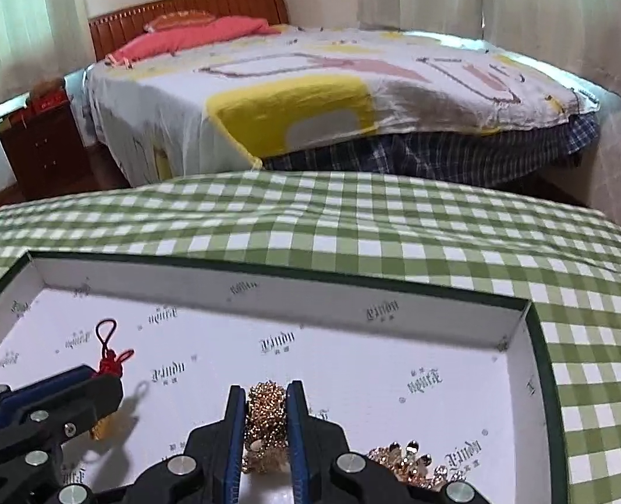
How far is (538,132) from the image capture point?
0.762 metres

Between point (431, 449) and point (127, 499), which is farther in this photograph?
point (431, 449)

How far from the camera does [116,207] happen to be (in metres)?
0.322

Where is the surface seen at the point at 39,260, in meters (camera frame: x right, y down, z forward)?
(-0.198, -0.002, 0.209)

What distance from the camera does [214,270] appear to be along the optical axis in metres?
0.185

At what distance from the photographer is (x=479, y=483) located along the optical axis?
0.382 feet

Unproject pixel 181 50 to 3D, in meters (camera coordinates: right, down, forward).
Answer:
(-0.614, -1.077, 1.553)

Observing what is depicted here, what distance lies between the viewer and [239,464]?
0.237ft

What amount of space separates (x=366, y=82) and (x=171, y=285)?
1.252ft

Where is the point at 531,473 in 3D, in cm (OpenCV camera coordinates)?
(9.7, 8.5, 10.7)

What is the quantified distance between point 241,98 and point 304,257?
0.241 meters

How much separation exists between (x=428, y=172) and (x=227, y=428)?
0.559 m

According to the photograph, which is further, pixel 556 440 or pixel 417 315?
pixel 417 315

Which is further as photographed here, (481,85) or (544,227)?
(481,85)

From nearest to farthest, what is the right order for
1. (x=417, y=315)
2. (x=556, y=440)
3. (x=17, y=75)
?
1. (x=556, y=440)
2. (x=417, y=315)
3. (x=17, y=75)

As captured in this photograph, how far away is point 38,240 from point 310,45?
881 mm

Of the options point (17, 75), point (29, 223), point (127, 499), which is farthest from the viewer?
point (17, 75)

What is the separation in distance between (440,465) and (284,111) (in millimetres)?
378

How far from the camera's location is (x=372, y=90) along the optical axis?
44.2 cm

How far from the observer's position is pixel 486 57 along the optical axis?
102.5 cm

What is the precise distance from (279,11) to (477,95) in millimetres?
2293

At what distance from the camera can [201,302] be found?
0.198 meters

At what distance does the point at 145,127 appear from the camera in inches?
22.12
